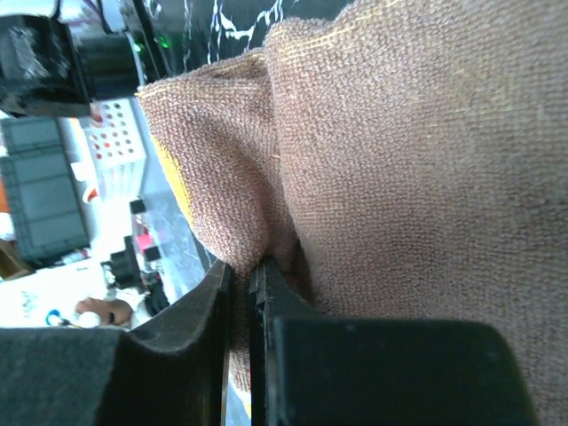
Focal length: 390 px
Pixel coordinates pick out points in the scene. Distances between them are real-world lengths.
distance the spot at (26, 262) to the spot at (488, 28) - 2.502 metres.
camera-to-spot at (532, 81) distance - 0.078 metres.
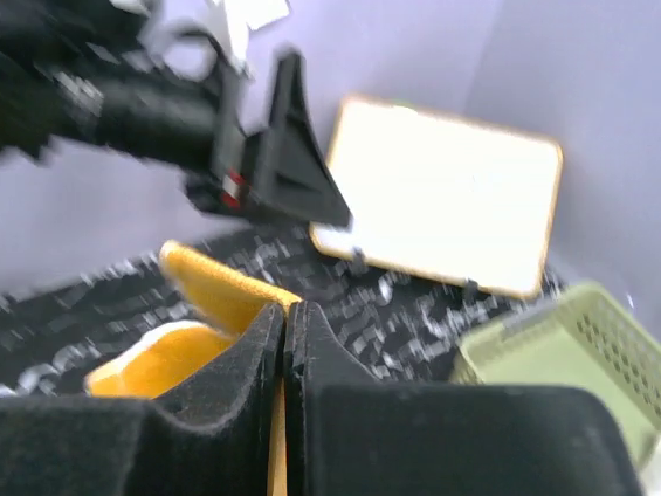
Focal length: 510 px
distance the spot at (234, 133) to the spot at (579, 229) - 0.553 metres.
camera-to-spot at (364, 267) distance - 0.646 metres.
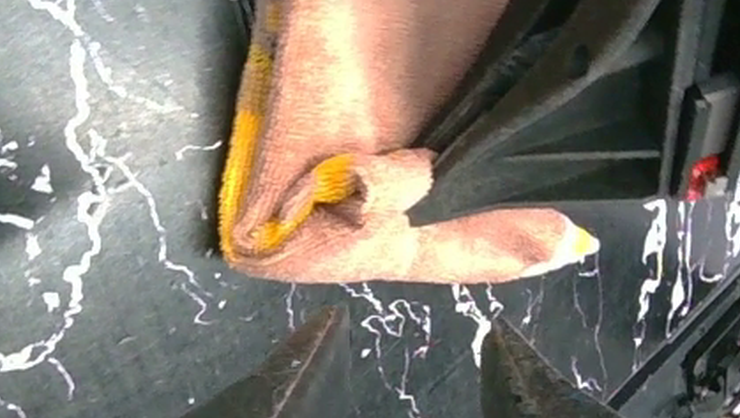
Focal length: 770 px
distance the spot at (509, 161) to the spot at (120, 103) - 0.107 metres.
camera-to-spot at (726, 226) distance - 0.472 metres.
